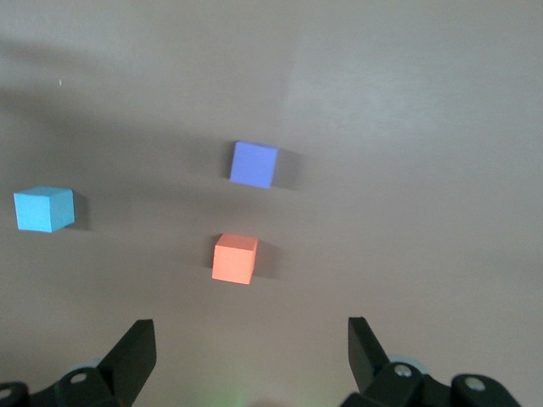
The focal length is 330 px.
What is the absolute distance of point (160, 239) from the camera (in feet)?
1.959

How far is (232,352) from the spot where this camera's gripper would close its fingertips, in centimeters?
54.5

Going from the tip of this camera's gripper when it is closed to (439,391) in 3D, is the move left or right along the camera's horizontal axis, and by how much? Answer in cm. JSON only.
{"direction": "right", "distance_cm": 6.2}

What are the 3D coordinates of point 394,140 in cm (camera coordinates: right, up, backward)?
(19.1, 10.2, -52.0)

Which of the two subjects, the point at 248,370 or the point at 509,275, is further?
the point at 248,370

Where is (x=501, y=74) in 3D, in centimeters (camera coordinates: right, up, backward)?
(33.7, 19.4, -48.2)

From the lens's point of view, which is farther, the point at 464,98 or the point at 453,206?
the point at 453,206

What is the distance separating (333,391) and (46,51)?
2.635 feet

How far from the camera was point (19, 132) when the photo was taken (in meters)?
0.565

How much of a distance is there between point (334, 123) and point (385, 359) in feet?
1.475

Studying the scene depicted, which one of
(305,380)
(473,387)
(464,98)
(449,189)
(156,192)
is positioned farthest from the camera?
(305,380)

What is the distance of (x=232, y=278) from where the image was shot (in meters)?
0.532

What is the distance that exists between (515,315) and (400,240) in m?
0.256

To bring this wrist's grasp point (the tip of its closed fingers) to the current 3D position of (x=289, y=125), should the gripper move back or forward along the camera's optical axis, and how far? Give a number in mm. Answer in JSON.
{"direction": "forward", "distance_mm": 362}

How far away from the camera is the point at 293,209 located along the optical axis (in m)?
0.563

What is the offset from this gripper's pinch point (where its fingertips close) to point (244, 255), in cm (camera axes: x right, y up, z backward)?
(-3.5, -2.1, -35.8)

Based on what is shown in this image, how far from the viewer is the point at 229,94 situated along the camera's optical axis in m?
0.521

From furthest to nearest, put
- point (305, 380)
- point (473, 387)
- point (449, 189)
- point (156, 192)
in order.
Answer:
point (305, 380) > point (156, 192) > point (449, 189) > point (473, 387)

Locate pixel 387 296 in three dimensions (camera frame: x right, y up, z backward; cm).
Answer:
(20.6, -16.6, -59.2)

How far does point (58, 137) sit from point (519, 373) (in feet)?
3.083

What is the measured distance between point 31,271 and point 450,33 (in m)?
0.842

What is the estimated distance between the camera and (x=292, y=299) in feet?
1.997

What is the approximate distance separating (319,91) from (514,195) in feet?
1.174

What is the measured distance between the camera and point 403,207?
21.52 inches

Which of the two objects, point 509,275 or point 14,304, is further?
point 14,304

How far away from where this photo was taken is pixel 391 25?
47.7 cm

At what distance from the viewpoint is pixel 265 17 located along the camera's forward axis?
1.599 ft
